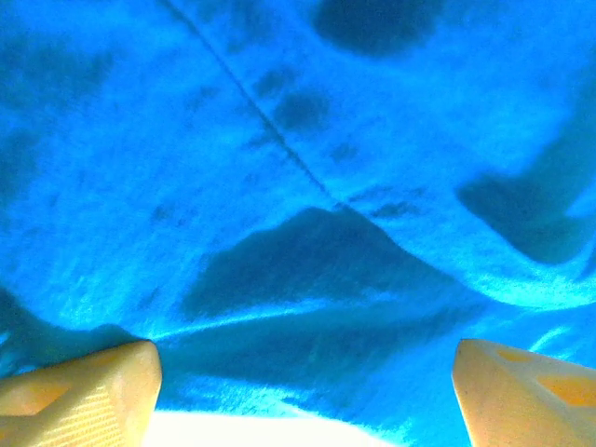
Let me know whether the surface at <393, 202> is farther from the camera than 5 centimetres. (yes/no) yes
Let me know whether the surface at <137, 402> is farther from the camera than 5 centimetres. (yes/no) yes
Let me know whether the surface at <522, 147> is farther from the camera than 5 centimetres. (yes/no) yes
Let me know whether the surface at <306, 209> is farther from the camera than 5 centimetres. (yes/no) yes
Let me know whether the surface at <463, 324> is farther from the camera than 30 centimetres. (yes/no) no
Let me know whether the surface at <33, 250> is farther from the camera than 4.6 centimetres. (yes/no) yes
